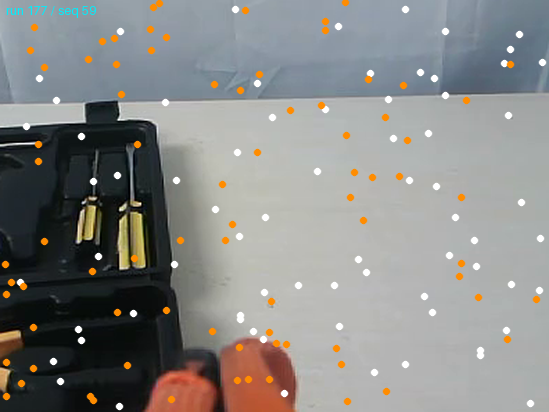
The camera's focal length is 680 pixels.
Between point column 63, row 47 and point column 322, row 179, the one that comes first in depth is point column 322, row 179.
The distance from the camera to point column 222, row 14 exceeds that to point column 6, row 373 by 41.1 cm.
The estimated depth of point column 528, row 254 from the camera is 48.5 cm.
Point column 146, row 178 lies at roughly 52.2 cm from the camera.
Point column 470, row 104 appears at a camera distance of 70.4 cm.
